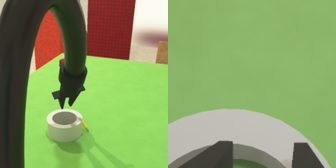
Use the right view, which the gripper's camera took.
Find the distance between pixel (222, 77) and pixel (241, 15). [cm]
4.9 centimetres
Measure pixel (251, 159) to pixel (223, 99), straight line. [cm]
4.3 centimetres
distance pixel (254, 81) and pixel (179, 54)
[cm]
5.3 centimetres
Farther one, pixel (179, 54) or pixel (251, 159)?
pixel (179, 54)
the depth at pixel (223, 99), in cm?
21.1 centimetres
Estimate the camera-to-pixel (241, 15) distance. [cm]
23.3 centimetres
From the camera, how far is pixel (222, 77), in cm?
21.6 centimetres
